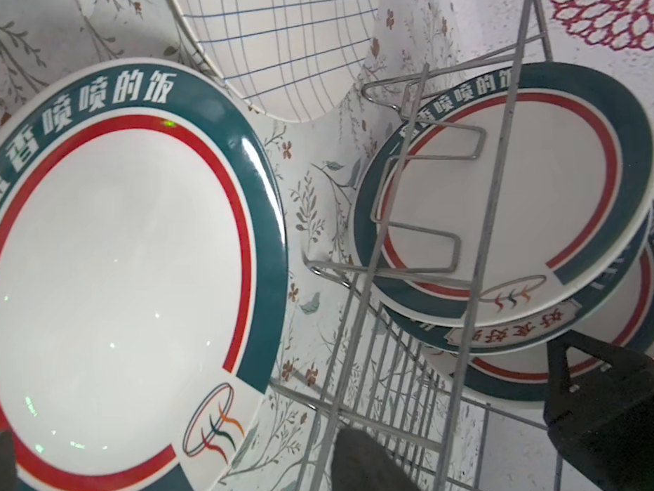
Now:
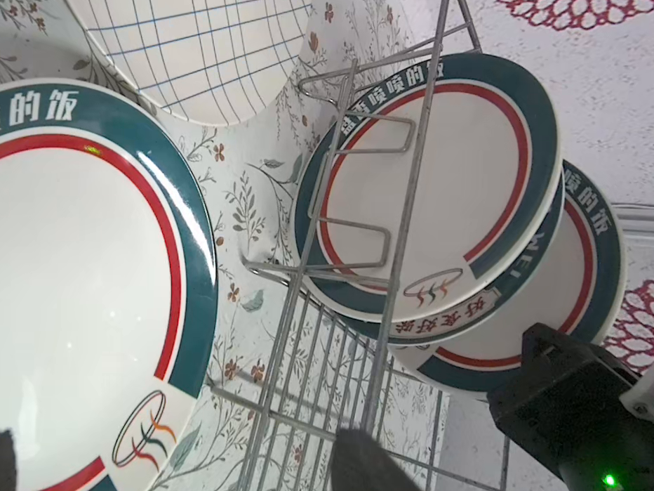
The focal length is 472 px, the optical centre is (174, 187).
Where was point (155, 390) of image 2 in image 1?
[223, 383]
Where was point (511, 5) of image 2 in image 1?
[568, 23]
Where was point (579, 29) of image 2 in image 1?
[638, 50]
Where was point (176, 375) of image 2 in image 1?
[244, 369]
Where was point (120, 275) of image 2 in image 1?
[195, 262]
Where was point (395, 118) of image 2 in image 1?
[463, 126]
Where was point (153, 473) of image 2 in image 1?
[222, 466]
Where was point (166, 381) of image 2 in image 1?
[234, 374]
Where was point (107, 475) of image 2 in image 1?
[178, 464]
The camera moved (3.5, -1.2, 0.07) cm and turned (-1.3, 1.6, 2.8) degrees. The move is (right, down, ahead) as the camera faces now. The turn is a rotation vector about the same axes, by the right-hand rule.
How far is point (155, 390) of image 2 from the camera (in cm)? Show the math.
In image 1: (223, 383)
Lens distortion: small, but non-square pixels can throw off triangulation
Depth ≈ 25.8 cm
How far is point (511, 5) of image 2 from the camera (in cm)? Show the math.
In image 1: (568, 23)
Lens distortion: small, but non-square pixels can throw off triangulation
Depth ≈ 55.5 cm
